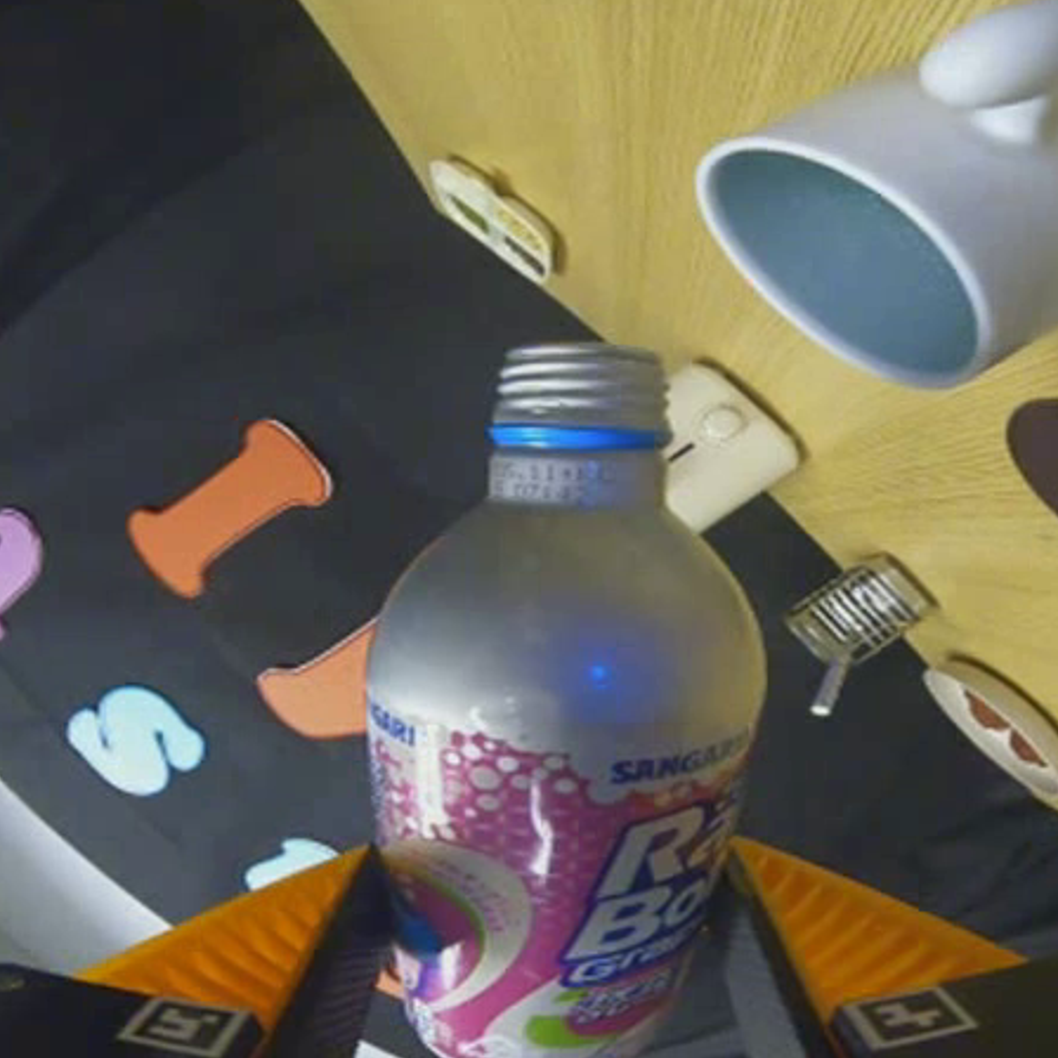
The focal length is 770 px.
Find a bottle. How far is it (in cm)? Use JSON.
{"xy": [570, 650], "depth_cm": 9.8}
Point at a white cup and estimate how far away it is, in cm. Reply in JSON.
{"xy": [981, 190], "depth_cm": 6.9}
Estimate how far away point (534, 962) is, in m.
0.110
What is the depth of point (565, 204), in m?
0.469
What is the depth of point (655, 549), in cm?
10.6
